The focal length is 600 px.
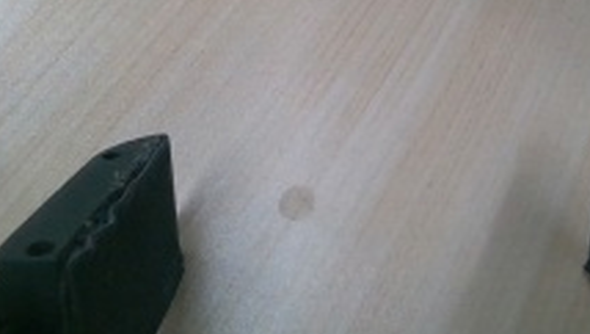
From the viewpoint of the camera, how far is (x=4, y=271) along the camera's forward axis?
63 mm

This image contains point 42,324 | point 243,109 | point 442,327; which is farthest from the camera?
point 243,109

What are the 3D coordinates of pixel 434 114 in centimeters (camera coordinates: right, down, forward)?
(2.8, -1.0, 11.7)

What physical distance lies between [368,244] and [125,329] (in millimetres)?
46

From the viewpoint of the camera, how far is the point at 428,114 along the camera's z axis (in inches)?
4.59

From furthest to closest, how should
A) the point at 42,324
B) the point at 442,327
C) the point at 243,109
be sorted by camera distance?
the point at 243,109, the point at 442,327, the point at 42,324

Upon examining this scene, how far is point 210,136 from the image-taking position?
0.117 meters

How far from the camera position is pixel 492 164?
111 millimetres

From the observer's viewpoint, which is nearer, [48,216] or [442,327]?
[48,216]

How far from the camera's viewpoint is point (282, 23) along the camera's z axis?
0.128 m

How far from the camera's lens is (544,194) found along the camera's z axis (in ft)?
0.354

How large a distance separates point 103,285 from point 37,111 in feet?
0.208

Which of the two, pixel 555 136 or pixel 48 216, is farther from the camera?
pixel 555 136

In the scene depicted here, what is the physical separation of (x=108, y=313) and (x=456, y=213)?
63 mm

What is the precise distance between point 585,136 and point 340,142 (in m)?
0.048

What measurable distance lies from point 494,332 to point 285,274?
3.6cm

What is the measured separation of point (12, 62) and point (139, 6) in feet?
0.093

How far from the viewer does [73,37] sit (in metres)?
0.129

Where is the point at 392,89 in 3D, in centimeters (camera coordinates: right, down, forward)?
(2.0, -1.6, 11.9)

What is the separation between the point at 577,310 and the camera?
0.323 ft

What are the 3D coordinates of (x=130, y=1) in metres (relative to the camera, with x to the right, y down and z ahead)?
(-0.036, -0.037, 0.133)

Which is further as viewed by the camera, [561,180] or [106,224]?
[561,180]

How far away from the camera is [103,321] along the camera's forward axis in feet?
0.231
